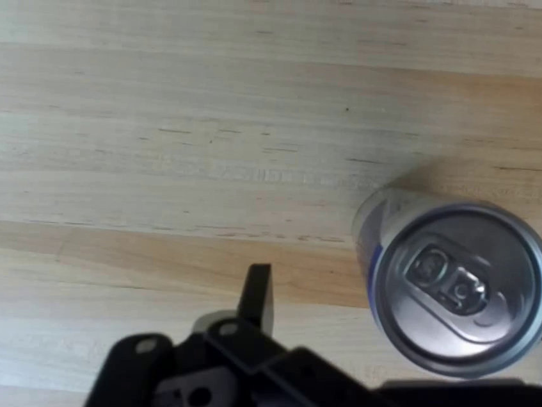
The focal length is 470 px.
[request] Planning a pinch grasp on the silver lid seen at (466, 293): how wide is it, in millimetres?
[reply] ~55 millimetres
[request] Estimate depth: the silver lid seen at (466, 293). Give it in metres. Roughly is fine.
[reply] ~0.15 metres
